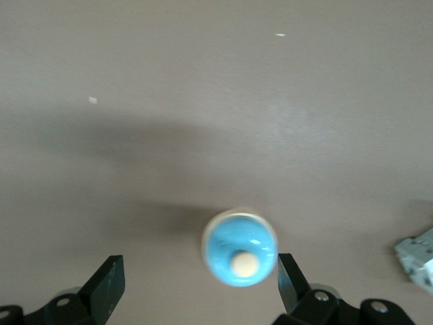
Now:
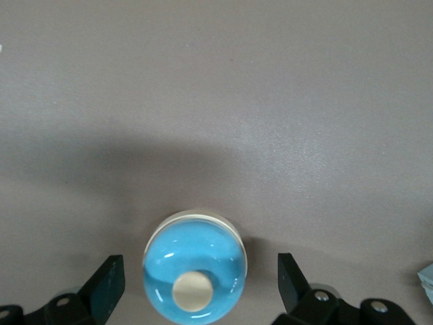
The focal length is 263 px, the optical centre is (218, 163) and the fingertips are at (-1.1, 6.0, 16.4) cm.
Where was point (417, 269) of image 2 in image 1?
[396, 243]
